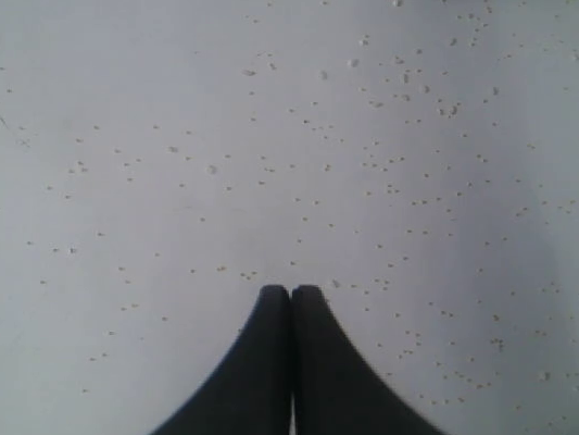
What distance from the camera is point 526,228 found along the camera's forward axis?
0.314m

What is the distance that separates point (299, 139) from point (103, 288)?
0.426 feet

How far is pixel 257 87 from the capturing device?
293mm

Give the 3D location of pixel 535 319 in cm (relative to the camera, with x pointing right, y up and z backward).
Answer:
(13.9, -5.7, -31.3)

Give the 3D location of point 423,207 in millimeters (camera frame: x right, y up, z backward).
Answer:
(76, 6, -305)

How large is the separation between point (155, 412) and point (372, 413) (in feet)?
0.771

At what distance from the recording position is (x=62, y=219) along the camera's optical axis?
0.276 metres

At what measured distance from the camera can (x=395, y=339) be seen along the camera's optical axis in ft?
0.985

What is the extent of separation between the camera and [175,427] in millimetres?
69

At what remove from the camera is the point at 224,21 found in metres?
0.291

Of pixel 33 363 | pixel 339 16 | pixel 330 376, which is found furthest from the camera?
pixel 339 16

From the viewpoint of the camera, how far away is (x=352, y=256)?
11.74 inches

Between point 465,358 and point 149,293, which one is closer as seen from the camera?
point 149,293

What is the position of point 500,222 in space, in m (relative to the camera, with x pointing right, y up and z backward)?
(0.121, -0.003, -0.312)

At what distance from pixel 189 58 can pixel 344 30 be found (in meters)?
0.090

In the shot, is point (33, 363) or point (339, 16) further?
point (339, 16)

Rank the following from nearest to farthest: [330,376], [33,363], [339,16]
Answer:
[330,376] < [33,363] < [339,16]

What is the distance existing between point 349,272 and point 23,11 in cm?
22.3

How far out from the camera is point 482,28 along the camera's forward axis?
312mm

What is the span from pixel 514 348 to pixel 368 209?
113 mm

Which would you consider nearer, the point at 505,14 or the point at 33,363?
the point at 33,363

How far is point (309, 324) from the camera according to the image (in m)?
0.097

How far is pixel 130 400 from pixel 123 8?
0.206 metres
